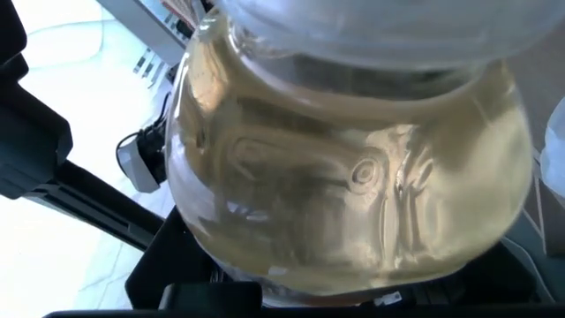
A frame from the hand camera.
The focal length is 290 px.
range to pixel x=560, y=135 - 38 cm
